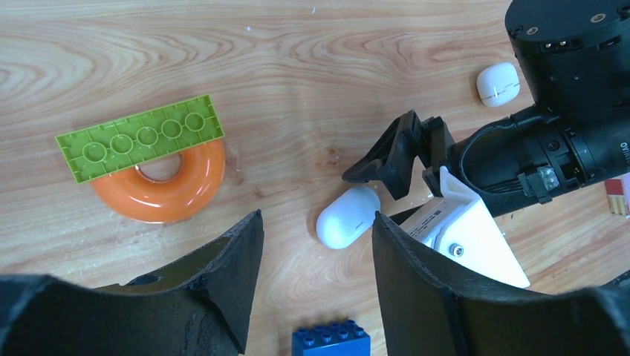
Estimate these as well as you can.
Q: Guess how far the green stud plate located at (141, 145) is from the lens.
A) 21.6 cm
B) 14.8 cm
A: A
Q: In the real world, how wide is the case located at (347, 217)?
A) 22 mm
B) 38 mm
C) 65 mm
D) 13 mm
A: B
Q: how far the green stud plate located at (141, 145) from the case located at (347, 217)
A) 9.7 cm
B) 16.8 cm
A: B
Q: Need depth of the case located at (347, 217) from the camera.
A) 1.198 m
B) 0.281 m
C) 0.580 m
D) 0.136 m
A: B
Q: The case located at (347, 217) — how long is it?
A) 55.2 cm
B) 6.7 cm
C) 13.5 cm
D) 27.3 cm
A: B
